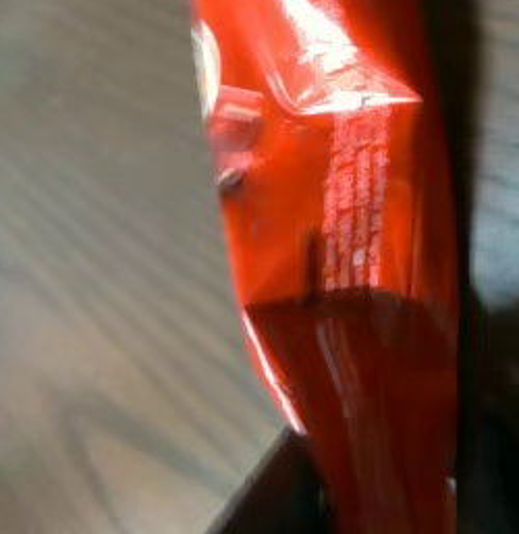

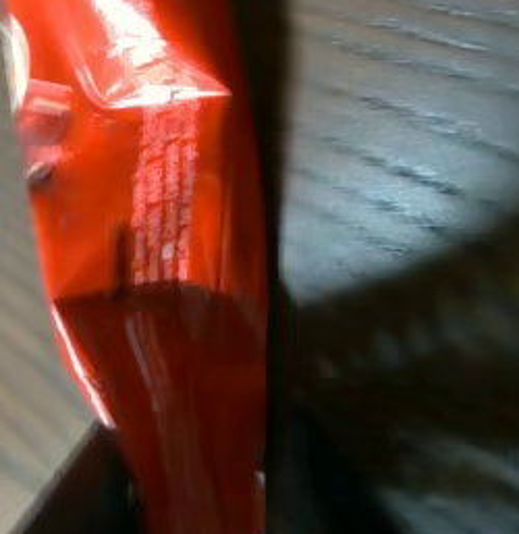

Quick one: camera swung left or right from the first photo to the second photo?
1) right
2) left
1) right
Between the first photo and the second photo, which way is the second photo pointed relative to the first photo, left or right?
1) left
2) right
2) right
